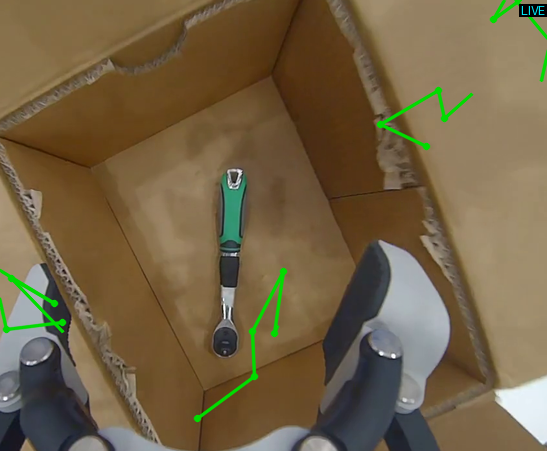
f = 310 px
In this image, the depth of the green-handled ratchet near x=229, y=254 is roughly thirty-three centimetres.
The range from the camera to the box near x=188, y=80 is twenty-five centimetres.
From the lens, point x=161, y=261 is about thirty-four centimetres away.
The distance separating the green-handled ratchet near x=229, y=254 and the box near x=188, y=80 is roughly seventeen centimetres.
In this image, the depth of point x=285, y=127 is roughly thirty-five centimetres.
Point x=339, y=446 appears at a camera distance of six centimetres.
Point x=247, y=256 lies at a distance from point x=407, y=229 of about seventeen centimetres.
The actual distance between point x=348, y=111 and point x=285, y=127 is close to twelve centimetres.
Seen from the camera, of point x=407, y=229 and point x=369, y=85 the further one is point x=407, y=229.
